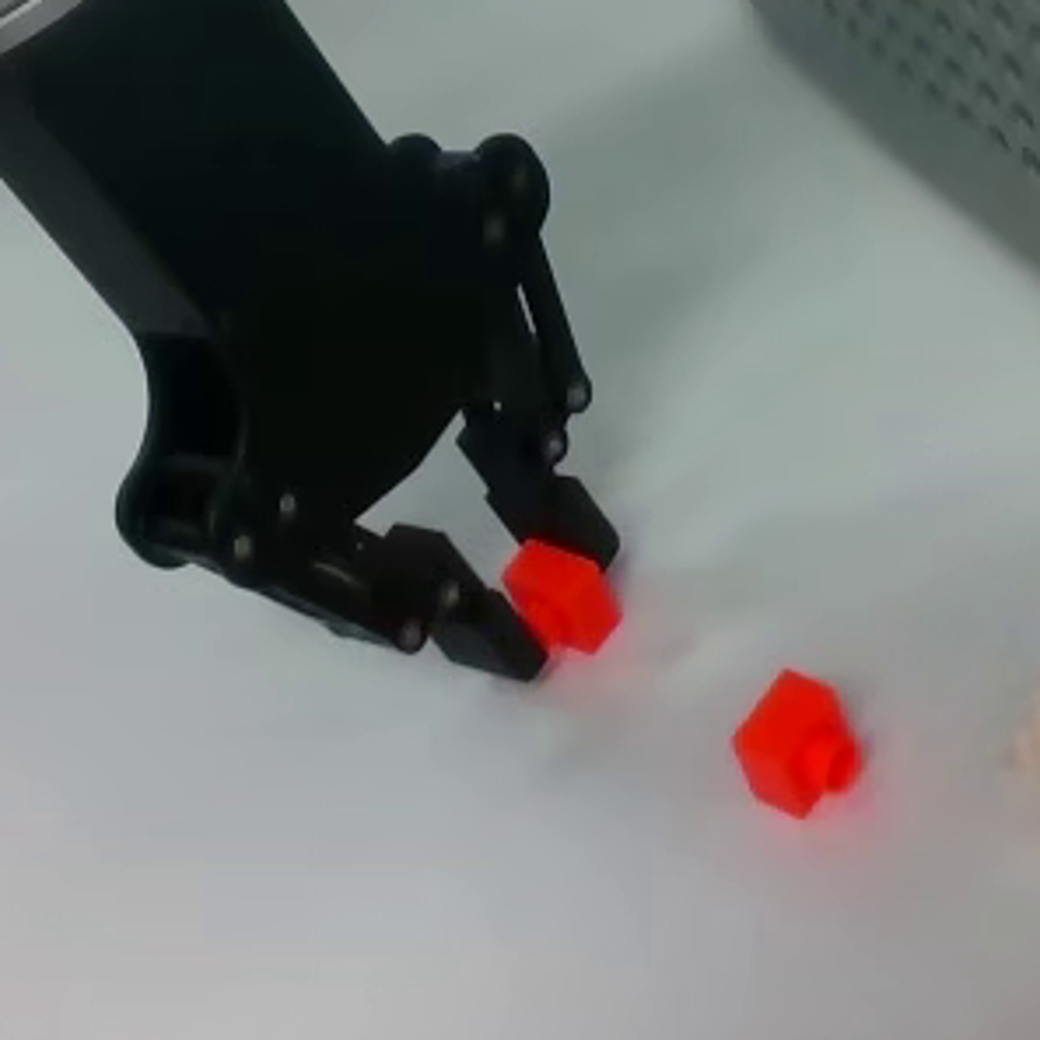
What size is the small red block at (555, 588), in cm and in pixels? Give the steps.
True size ≈ 2.2 cm
Edge pixels: (517, 550), (606, 639)
Size in pixels = sqrt((606 - 517)^2 + (639 - 550)^2) = 126 px
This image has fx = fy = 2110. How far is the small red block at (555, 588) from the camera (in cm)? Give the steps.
Depth = focal length * true size / size in pixels = 2110 * 2.2 / 126 = 36.8 cm
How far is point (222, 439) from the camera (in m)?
0.31
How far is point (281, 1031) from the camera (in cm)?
33.6
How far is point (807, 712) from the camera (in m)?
0.33
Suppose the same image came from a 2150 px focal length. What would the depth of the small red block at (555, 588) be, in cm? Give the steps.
Depth = focal length * true size / size in pixels = 2150 * 2.2 / 126 = 37.5 cm
